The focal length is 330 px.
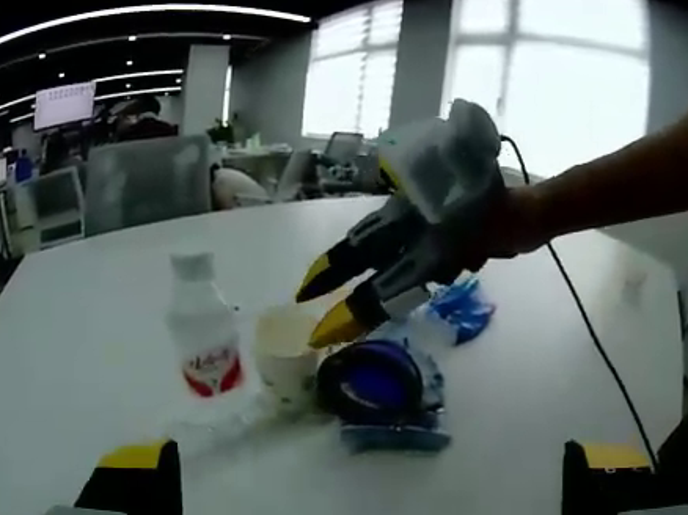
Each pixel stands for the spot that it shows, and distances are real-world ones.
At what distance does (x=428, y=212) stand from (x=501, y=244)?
0.082 metres

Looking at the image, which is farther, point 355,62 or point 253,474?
point 355,62

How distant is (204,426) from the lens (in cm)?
28.4

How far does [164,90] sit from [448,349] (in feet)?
21.446

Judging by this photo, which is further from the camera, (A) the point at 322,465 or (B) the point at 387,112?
(B) the point at 387,112

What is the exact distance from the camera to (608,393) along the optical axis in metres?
0.302

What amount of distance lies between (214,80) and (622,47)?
5.541 m

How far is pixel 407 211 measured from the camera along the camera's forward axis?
26.8 centimetres

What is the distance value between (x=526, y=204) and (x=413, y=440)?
0.234 meters

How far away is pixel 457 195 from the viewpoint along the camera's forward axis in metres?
0.204

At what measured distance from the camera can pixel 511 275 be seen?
613 millimetres

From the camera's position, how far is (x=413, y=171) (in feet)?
0.666

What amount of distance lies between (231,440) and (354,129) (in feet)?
13.058

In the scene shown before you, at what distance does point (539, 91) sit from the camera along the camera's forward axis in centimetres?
204.6

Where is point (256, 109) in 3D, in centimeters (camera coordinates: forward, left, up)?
(566.1, 168.7, 276.4)

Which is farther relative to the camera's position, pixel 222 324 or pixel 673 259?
pixel 673 259

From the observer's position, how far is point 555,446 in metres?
0.246

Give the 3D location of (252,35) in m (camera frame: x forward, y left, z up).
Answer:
(4.542, 1.661, 3.718)

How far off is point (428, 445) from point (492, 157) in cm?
25.5

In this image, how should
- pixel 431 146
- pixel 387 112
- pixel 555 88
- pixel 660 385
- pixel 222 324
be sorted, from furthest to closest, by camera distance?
pixel 387 112 > pixel 555 88 > pixel 660 385 > pixel 222 324 > pixel 431 146

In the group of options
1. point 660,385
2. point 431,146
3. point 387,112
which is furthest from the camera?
point 387,112

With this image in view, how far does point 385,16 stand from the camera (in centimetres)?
312.2

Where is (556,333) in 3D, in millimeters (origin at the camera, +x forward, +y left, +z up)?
(419, -319, -111)
